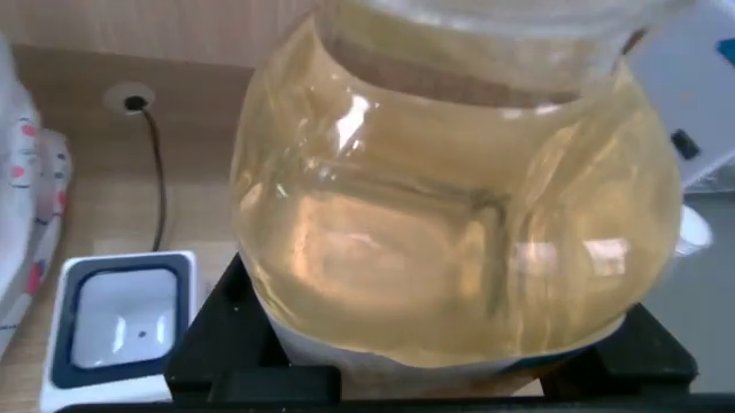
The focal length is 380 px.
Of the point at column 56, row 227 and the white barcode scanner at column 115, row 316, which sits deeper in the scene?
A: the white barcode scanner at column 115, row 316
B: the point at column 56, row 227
B
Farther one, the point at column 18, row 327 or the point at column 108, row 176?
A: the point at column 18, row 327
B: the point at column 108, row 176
B
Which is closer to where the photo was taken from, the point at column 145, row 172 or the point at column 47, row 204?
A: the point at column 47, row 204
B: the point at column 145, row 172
A
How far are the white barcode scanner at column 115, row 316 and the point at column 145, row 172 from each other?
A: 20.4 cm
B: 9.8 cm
A
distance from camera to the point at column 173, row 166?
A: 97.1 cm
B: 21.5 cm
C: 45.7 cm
C
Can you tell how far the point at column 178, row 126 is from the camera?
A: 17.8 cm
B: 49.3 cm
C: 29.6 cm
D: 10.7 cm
B
